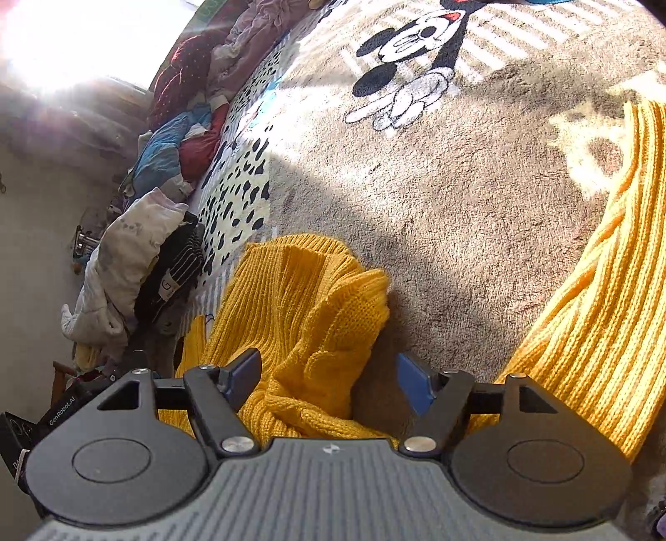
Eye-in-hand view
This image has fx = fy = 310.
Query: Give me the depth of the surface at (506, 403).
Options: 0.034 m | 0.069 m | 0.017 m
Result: 0.069 m
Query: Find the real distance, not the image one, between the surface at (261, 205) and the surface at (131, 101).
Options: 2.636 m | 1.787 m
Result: 1.787 m
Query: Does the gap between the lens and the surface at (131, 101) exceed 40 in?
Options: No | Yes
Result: Yes
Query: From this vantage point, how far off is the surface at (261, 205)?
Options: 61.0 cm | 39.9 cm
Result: 39.9 cm
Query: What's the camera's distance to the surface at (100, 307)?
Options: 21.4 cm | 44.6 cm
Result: 44.6 cm
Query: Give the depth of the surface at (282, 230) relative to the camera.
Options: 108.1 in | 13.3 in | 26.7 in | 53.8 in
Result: 13.3 in
